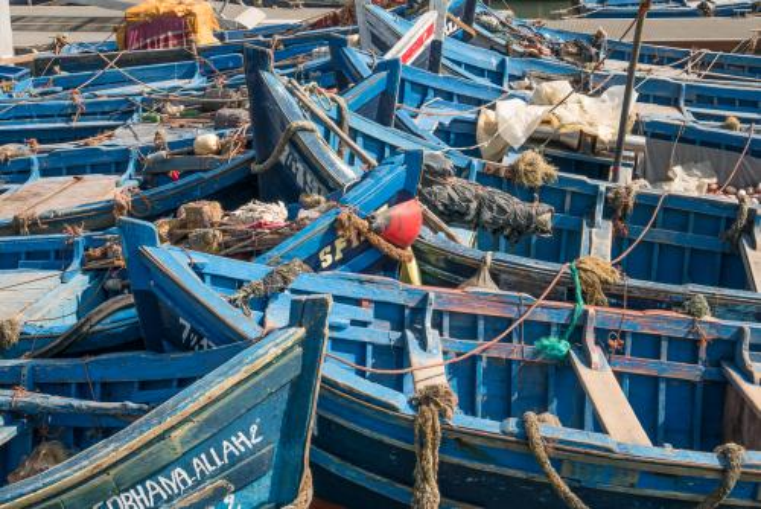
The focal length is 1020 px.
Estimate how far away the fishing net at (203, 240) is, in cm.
860.2
